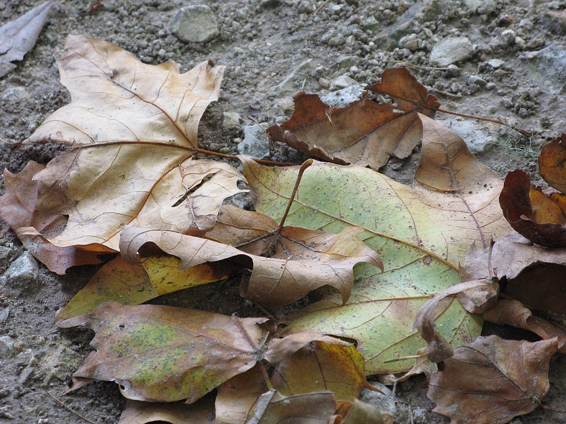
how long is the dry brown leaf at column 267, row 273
About 126 millimetres.
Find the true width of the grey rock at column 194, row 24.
Around 33 millimetres across.
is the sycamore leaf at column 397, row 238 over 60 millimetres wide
Yes
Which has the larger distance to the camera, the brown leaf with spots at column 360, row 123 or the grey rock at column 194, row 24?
I'd go with the grey rock.
